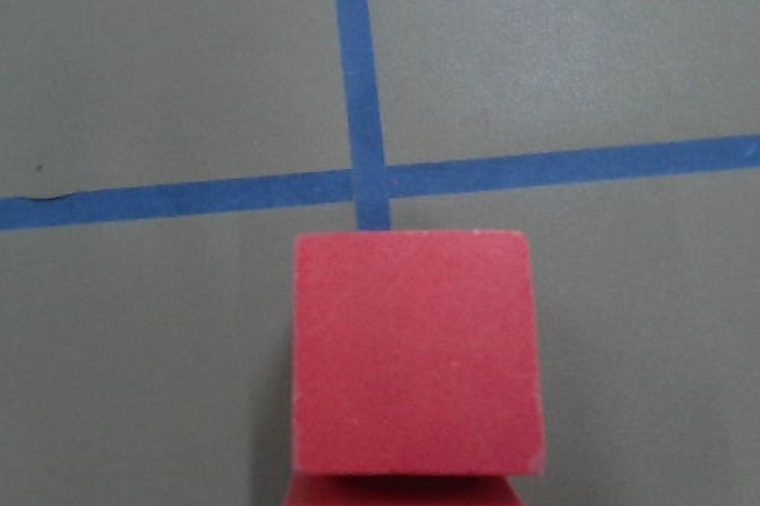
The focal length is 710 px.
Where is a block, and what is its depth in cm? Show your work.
Location: (416, 374)
Edge pixels: (294, 352), (536, 352)
Span in the image = 536 - 294 = 242 px
Real span ≈ 4.9 cm
Distance = focal length * real span / span in the image = 710 * 4.9 / 242 = 14.4 cm
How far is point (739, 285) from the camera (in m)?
0.195
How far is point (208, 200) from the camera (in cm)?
20.8
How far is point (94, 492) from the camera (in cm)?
19.1
